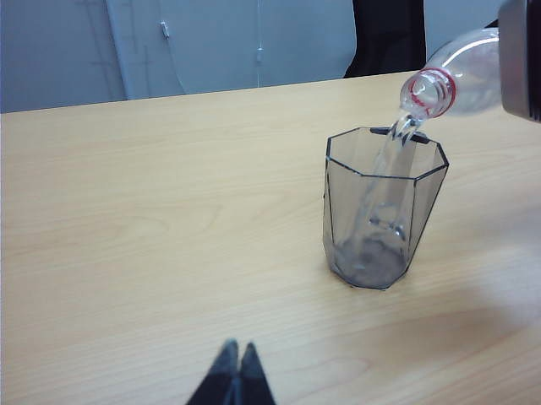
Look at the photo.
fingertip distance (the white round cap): Not visible
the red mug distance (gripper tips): Red mug not found
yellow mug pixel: No yellow mug in view
can see the mug: Y
